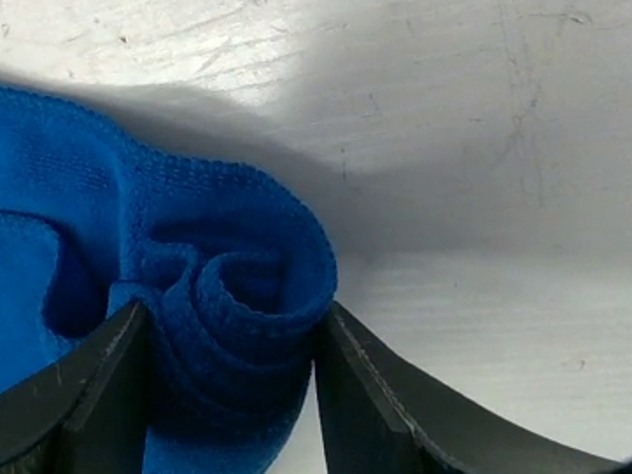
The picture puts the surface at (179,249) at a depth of 6.0 in.
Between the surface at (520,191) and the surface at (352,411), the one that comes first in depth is the surface at (352,411).
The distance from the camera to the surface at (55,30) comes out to 6.1 in.
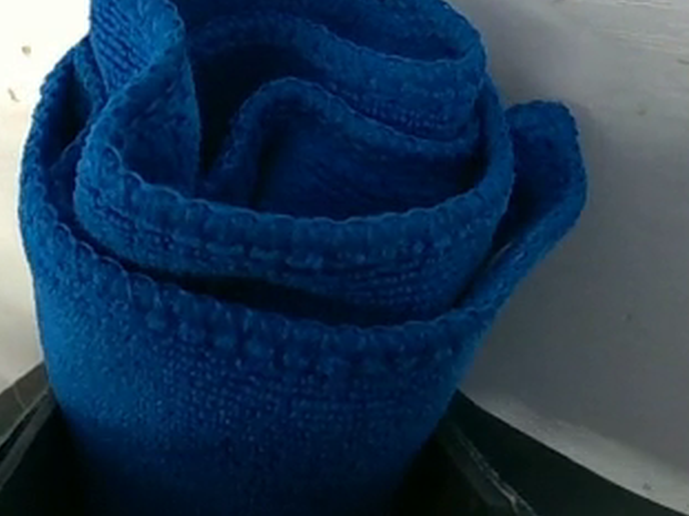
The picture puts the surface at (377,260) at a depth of 3.4 in.
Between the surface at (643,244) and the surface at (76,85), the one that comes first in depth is the surface at (76,85).
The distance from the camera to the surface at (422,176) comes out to 4.1 in.
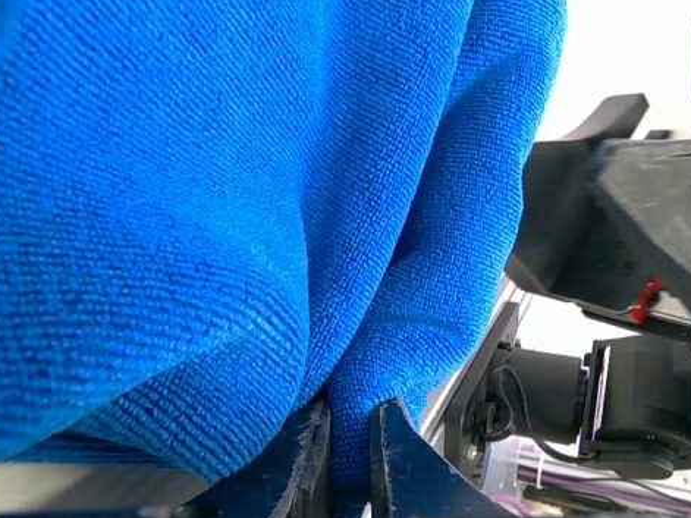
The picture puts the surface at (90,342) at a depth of 2.8 in.
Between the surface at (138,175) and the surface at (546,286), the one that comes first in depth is the surface at (138,175).
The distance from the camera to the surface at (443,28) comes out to 5.0 in.
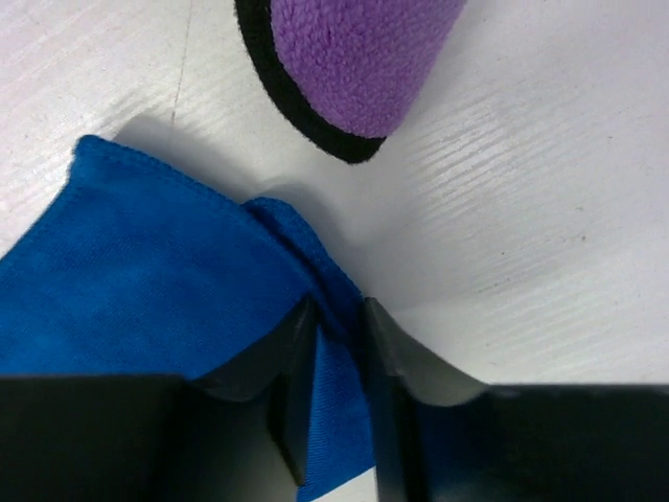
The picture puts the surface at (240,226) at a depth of 5.3 in.
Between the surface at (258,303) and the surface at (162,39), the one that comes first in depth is the surface at (162,39).
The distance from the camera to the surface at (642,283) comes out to 5.5 in.
